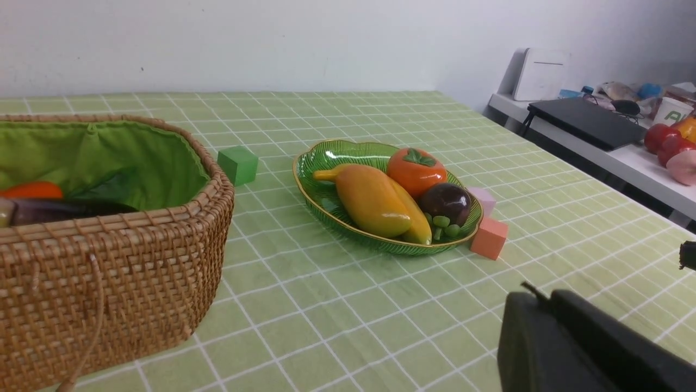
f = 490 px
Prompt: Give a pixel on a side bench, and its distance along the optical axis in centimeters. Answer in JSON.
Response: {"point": [623, 165], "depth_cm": 109}

